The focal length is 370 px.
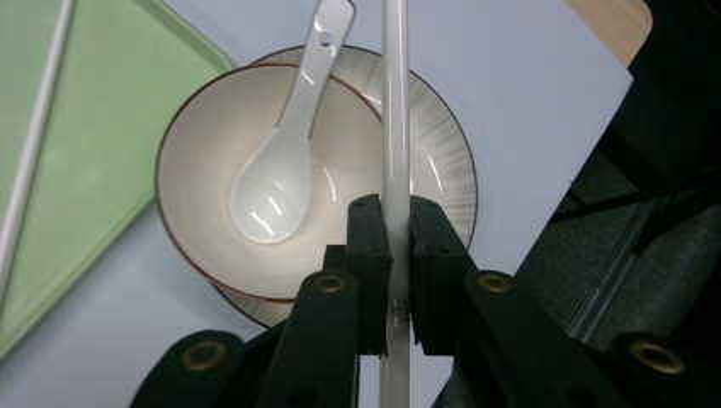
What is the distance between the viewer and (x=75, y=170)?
0.714 feet

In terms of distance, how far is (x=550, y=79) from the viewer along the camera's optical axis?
11.83 inches

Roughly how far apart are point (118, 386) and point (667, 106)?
33.66 inches

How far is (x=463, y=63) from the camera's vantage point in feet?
0.934

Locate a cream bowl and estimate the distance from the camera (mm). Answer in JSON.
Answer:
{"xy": [201, 169], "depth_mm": 194}

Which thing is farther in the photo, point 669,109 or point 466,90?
point 669,109

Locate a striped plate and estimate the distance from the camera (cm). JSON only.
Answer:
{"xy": [446, 181], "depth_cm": 25.2}

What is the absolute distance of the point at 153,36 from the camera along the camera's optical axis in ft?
0.774

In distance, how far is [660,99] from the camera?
645 mm

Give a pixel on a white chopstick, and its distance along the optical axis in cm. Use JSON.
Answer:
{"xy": [395, 111], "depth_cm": 9.6}

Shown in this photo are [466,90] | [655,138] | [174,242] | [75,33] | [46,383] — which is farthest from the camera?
[655,138]

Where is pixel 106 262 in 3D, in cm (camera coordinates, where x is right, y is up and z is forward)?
(-15.1, -3.5, 21.8)

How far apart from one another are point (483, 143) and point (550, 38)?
4.54 inches

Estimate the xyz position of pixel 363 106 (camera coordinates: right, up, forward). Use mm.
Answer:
(2, 49, 186)

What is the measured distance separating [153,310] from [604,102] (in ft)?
1.223

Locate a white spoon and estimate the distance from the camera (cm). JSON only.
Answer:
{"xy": [283, 162], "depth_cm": 20.5}

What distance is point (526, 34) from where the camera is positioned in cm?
30.1

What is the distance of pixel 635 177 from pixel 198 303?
2.471ft

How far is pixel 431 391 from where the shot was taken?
0.250 meters

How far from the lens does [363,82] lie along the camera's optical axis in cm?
24.6
